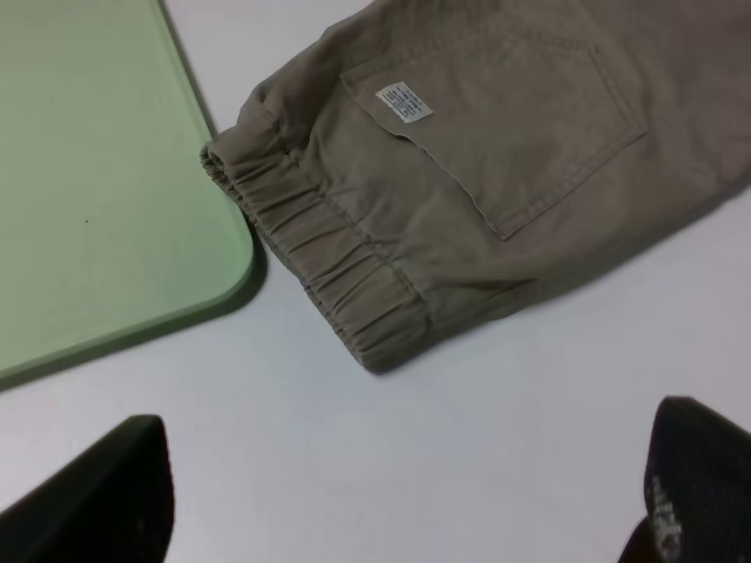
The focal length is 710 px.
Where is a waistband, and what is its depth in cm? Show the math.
Position in the image: (317, 252)
Endpoints: (230, 129), (410, 354)
Size in pixels = √((410 - 230)² + (354 - 129)²) = 288 px
Actual size ≈ 16.3 cm
Depth = focal length · actual size / size in pixels = 710 · 16.3 / 288 = 40.2 cm
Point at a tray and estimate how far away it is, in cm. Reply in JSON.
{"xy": [94, 176], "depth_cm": 43.8}
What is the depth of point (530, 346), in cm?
38.3
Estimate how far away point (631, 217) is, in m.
0.407
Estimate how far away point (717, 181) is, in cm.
42.2
